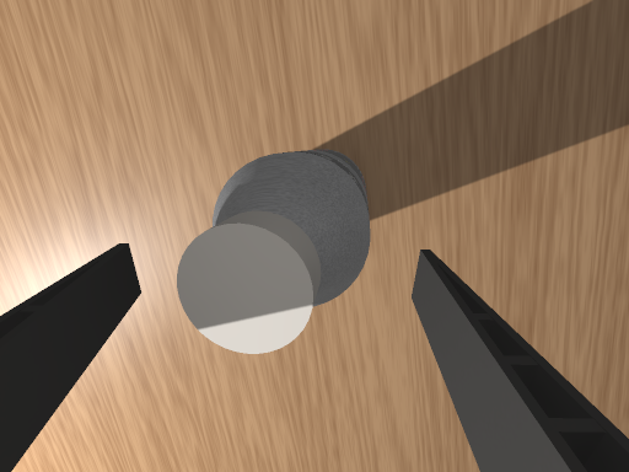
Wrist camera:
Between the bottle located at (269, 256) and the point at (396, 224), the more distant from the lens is the point at (396, 224).
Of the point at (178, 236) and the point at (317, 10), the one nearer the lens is the point at (317, 10).
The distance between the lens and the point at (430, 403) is 240 mm.
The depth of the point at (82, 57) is 208 mm.
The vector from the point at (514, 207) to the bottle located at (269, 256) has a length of 185 mm.
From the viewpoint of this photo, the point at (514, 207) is 196 mm away.
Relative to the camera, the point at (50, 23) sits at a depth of 205 mm.
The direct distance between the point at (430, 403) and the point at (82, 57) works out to 335 mm.
